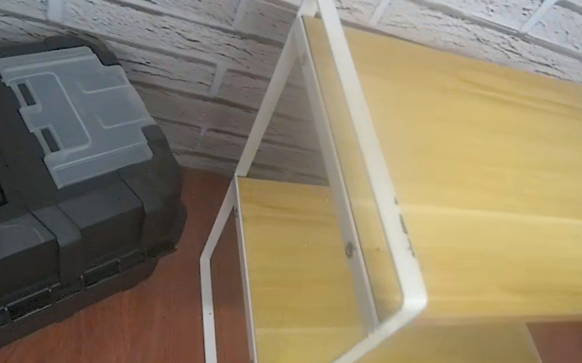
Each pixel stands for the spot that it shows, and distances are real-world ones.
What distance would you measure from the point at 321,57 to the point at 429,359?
0.870 feet

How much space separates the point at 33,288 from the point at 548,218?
1.240 ft

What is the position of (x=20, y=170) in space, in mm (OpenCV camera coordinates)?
(-203, -7, 358)

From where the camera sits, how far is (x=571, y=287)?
27.2cm

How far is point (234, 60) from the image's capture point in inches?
21.06

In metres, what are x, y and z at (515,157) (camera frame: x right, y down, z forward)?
(0.151, -0.015, 0.321)

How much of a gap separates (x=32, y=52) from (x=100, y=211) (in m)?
0.16

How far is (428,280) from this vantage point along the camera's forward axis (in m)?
0.23

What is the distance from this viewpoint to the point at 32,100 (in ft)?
1.29

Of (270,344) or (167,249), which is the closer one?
(270,344)

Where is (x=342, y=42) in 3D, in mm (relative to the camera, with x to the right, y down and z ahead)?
(29, -74, 275)

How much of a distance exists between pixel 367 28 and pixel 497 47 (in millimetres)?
157

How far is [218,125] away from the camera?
23.97 inches

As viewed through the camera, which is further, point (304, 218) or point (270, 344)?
point (304, 218)

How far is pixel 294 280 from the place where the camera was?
1.338ft

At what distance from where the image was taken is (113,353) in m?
0.48

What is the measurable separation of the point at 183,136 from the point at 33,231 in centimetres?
29.3

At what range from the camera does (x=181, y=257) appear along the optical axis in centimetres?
56.4

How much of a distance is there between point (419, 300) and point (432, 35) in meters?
0.40

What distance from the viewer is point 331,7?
291 mm
